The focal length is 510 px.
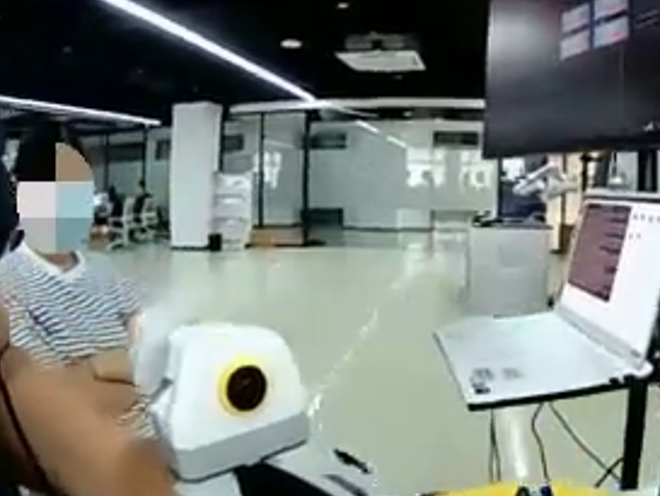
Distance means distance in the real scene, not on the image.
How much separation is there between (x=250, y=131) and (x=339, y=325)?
3.183 m

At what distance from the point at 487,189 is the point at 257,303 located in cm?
269.8

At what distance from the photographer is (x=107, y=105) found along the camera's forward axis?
638.9 centimetres

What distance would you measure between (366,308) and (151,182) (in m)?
3.852

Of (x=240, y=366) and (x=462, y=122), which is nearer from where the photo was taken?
(x=240, y=366)

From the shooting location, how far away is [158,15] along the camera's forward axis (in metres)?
4.244

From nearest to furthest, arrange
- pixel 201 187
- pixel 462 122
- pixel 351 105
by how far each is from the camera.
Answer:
1. pixel 462 122
2. pixel 351 105
3. pixel 201 187

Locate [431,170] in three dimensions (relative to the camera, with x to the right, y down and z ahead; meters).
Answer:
(1.095, -0.845, 5.474)

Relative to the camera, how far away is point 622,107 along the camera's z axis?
1.813ft

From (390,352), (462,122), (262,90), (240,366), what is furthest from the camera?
(262,90)

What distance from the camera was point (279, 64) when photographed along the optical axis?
5809 millimetres

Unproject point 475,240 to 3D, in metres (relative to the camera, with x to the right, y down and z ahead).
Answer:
(1.227, -0.061, 4.206)

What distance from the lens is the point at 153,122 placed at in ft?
21.046

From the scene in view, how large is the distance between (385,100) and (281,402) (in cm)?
557.0

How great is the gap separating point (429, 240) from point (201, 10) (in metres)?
3.406

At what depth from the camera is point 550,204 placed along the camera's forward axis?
15.137 feet

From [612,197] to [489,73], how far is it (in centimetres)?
35.7

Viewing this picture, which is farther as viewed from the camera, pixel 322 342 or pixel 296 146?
pixel 296 146

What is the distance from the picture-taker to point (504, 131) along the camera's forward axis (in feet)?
2.881

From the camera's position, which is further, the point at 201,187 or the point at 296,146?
the point at 201,187

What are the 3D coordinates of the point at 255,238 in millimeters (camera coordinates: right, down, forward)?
(-950, -116, 6372)

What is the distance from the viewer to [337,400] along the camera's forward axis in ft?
9.089

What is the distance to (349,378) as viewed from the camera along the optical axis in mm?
3055
